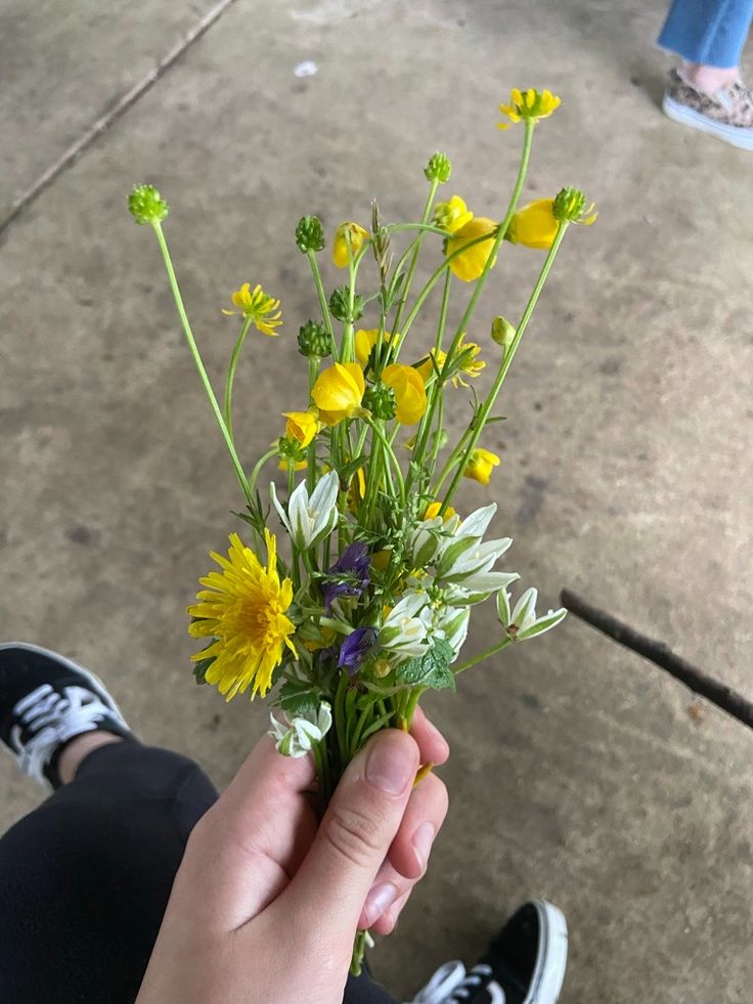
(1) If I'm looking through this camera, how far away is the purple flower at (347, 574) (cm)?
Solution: 33.0 centimeters, roughly.
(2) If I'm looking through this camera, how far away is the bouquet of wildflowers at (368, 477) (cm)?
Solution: 33.6 centimeters, roughly.
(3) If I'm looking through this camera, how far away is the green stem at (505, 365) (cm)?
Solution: 32.9 centimeters, roughly.
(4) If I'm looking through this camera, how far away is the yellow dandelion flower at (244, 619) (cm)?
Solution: 32.2 centimeters, roughly.
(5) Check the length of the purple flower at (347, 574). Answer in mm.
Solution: 21 millimeters.
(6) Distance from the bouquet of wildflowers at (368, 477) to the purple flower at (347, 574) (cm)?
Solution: Estimated: 2.8 centimeters.
